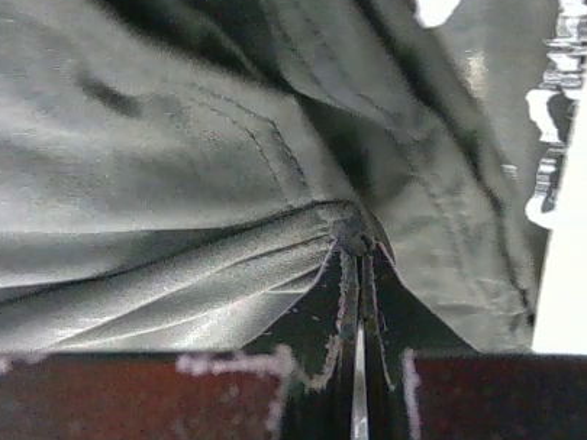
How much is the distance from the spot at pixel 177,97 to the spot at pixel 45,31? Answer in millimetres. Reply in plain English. The direct distance between the spot at pixel 177,97 and the spot at pixel 45,31 works out to 29 mm.
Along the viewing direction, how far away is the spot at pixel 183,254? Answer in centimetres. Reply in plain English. The depth of the spot at pixel 183,254 is 17.4 cm.
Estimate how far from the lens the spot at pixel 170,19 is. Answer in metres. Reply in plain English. The distance from the camera to the spot at pixel 170,19 is 0.114 m.
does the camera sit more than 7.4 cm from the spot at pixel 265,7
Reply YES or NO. YES
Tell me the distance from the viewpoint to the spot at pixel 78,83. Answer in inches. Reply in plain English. In camera coordinates, the spot at pixel 78,83 has a depth of 4.9 in.
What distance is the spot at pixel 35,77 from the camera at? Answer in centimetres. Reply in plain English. Seen from the camera, the spot at pixel 35,77 lies at a depth of 12.0 cm.
